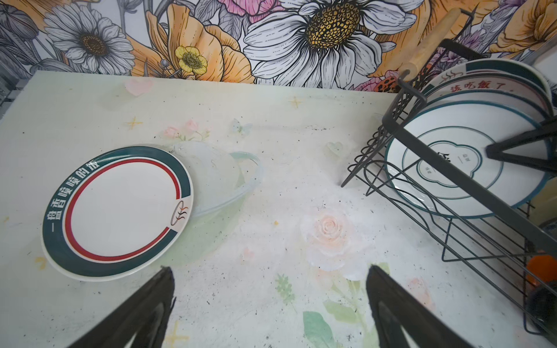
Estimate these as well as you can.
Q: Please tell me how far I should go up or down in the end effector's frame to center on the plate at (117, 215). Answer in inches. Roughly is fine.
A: Move the gripper 4 inches down.
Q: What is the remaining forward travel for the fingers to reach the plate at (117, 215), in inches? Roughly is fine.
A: About 6 inches, forward only.
